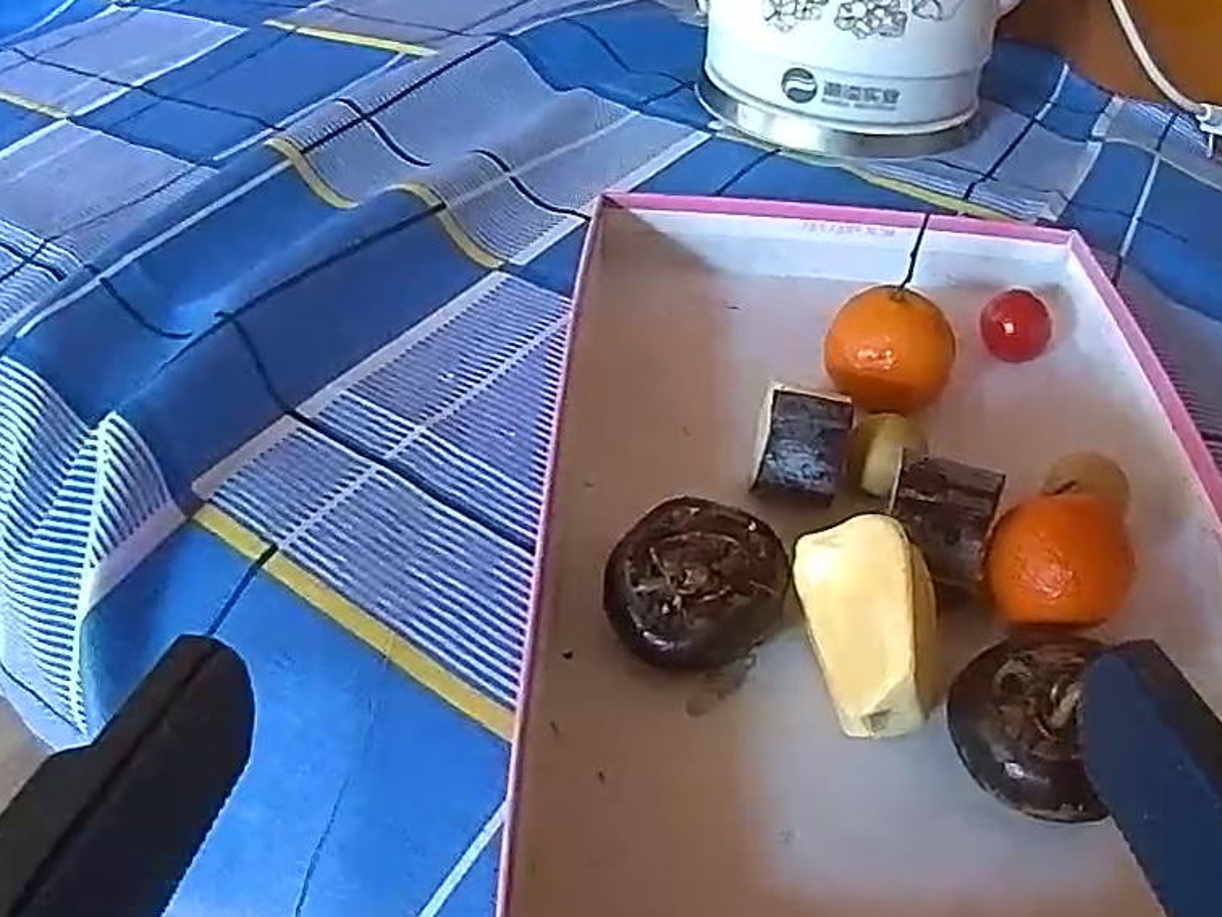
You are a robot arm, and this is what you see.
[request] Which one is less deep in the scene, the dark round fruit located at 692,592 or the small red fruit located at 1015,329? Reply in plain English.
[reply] Of the dark round fruit located at 692,592 and the small red fruit located at 1015,329, nearest the camera position is the dark round fruit.
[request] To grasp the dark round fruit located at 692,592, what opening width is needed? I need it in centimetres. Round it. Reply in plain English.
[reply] In reality, the dark round fruit located at 692,592 is 4 centimetres wide.
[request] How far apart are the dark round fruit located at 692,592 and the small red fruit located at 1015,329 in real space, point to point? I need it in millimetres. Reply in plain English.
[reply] The real-world distance between the dark round fruit located at 692,592 and the small red fruit located at 1015,329 is approximately 167 millimetres.
